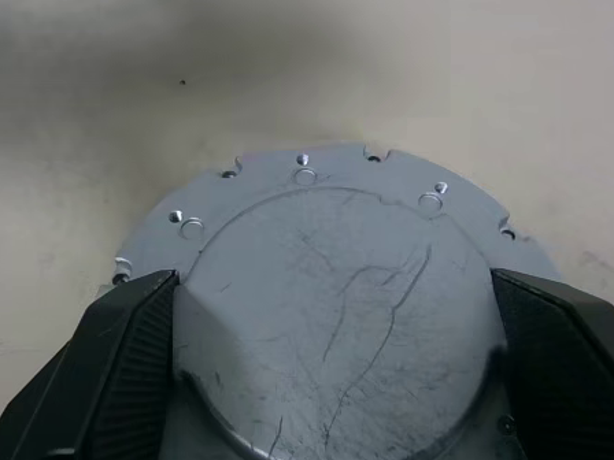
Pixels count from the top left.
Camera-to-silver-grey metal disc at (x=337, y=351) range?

9.0 cm.

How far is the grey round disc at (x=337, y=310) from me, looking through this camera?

9.3 cm.

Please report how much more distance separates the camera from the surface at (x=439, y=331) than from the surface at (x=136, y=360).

2.1 cm.

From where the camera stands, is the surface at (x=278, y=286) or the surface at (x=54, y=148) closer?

The surface at (x=278, y=286).

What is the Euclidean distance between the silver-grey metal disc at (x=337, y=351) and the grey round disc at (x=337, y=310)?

0.7 cm.

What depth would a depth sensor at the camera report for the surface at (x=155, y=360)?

8.0 cm.

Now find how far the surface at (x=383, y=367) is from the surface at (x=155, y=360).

3.6 cm.

